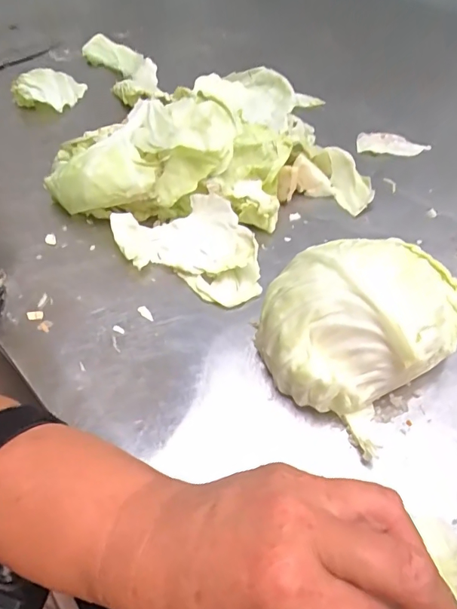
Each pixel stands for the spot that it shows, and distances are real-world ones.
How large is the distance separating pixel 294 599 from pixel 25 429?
151mm

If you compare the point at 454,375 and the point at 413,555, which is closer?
the point at 413,555

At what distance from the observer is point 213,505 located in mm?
191

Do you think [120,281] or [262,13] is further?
[262,13]

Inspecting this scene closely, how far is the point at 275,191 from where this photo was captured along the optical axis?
421 mm

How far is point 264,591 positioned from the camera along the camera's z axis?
15.8cm

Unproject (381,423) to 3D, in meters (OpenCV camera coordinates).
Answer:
(0.093, 0.073, 0.283)

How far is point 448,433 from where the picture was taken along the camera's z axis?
11.00 inches

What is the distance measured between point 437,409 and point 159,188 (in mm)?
255

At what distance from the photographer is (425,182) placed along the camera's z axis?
1.518 ft

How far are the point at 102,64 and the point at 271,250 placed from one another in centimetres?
43.1

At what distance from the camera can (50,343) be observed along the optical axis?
31.1 cm

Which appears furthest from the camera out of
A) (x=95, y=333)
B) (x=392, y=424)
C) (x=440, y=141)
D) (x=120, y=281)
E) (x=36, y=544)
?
(x=440, y=141)

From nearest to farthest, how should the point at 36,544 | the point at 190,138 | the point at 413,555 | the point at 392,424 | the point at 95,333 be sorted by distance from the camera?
the point at 413,555 < the point at 36,544 < the point at 392,424 < the point at 95,333 < the point at 190,138

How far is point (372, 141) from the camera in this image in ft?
1.651

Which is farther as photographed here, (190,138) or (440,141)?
(440,141)

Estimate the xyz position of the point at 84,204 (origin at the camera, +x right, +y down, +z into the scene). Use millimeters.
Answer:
(-117, -81, 376)

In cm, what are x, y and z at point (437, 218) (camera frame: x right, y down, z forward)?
(19.0, -7.8, 42.2)

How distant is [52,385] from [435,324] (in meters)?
0.235

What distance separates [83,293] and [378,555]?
252mm

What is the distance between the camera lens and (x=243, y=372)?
0.987ft

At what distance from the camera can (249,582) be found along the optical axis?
16.1 cm

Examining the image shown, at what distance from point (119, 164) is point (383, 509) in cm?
30.9
